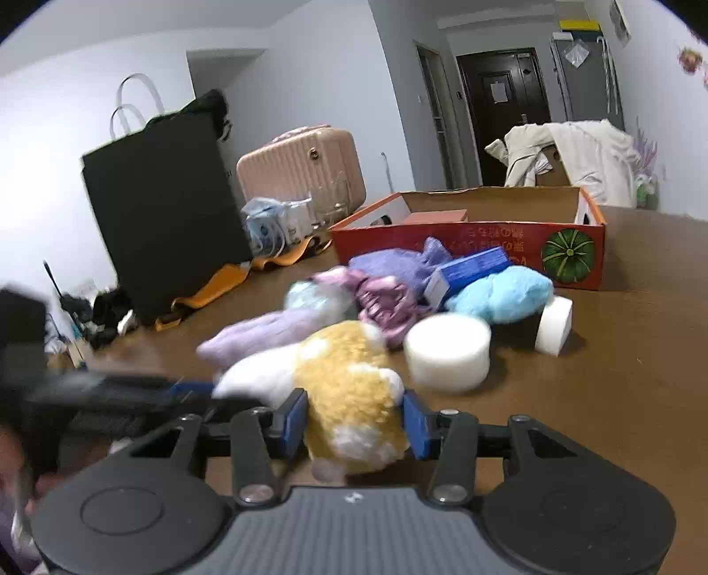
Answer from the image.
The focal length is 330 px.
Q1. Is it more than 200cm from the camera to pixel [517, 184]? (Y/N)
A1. N

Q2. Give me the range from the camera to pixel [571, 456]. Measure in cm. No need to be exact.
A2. roughly 7cm

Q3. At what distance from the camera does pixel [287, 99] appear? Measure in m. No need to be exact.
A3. roughly 2.87m

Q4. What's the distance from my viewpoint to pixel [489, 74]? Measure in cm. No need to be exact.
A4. roughly 332cm

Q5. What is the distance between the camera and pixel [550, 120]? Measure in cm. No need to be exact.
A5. roughly 323cm

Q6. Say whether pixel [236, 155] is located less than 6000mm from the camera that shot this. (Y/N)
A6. Y

